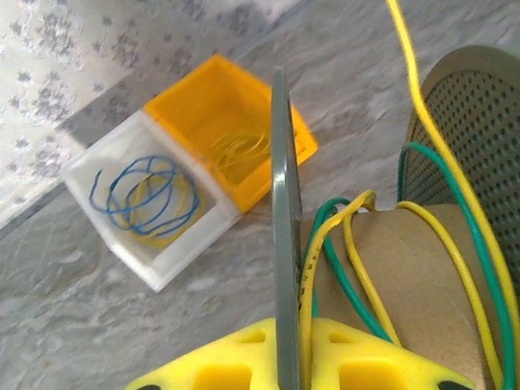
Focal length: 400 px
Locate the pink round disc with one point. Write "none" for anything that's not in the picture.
none

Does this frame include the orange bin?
yes

